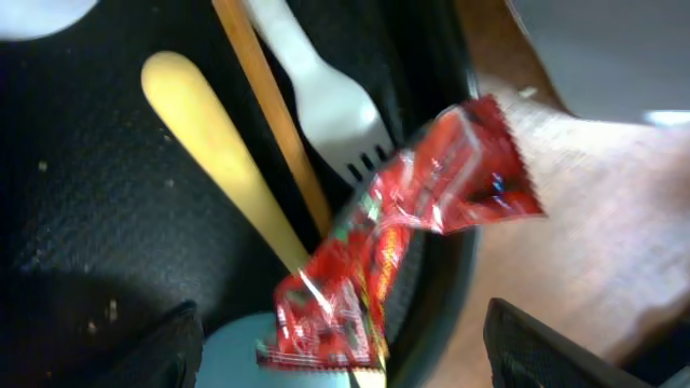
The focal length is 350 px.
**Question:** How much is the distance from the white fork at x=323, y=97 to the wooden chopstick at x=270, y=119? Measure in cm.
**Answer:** 2.0 cm.

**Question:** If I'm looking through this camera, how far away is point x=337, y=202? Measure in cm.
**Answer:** 14.3 cm.

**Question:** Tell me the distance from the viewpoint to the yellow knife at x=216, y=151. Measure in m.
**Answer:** 0.124 m.

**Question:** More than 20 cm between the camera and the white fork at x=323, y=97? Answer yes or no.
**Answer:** No.

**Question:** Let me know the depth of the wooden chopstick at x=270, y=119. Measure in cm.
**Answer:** 12.2 cm.

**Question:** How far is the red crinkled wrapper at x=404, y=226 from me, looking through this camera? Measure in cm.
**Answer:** 11.8 cm.

